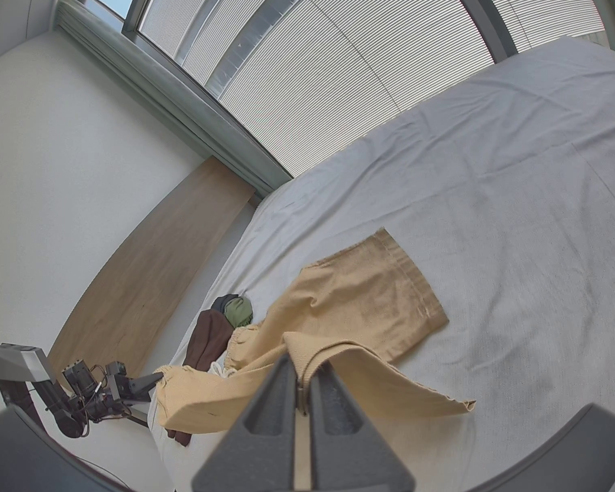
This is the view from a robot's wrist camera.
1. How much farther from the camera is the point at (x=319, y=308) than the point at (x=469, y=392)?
0.228 meters
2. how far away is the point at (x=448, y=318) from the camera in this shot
0.229 meters
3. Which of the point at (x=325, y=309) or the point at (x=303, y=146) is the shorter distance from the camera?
the point at (x=325, y=309)
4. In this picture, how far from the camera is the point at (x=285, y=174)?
1.297 meters
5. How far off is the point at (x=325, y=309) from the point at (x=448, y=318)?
0.214 meters
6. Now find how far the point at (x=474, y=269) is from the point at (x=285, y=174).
1.219 meters
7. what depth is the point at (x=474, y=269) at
0.240 meters
